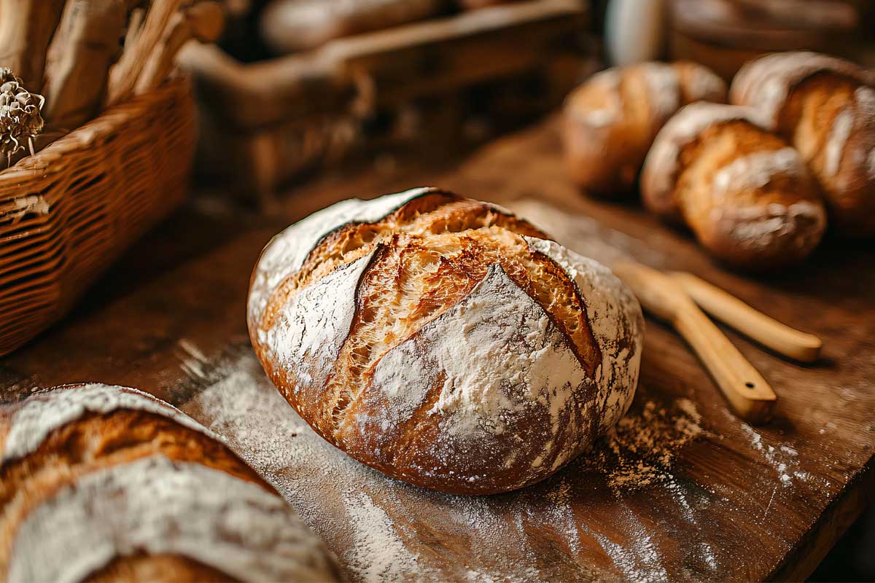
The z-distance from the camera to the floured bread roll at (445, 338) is 0.43 meters.
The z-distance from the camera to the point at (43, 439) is 0.37 meters.
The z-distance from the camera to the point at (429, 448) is 0.42 meters.
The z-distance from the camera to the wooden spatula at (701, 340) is 0.52 meters.
